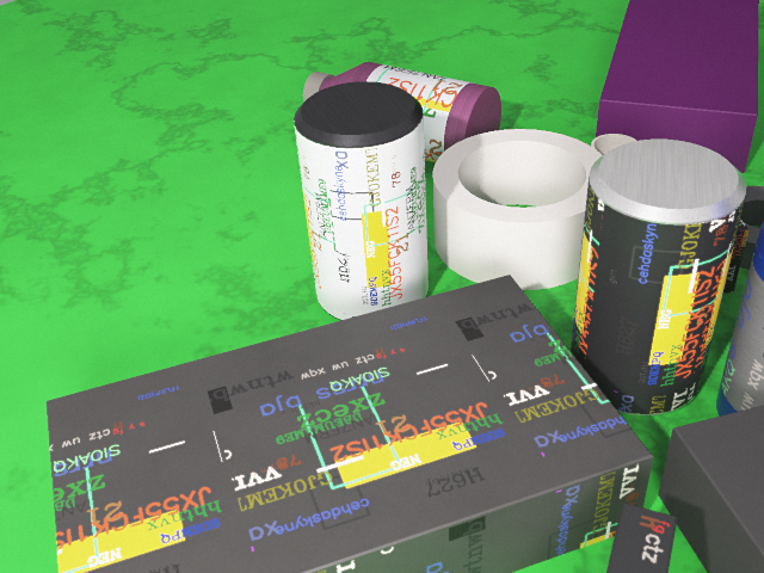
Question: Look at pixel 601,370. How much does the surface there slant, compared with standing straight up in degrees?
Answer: 0

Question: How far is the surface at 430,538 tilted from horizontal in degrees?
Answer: 89

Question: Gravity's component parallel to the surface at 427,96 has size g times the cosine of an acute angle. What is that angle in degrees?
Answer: 60

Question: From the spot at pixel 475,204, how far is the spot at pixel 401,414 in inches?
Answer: 6.6

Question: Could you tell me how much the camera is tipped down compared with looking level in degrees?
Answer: 39

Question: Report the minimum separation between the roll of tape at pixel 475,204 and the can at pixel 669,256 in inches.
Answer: 1.9

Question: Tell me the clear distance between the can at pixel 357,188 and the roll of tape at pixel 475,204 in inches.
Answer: 0.7

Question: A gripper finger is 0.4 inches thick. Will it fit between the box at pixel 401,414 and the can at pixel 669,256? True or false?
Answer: True

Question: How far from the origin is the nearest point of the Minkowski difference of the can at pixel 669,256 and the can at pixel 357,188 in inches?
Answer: 3.5

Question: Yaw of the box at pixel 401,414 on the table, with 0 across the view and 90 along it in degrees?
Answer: 20

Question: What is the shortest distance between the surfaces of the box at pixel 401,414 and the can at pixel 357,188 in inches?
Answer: 1.4

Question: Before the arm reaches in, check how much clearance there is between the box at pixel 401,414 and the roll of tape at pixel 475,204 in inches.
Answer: 1.8

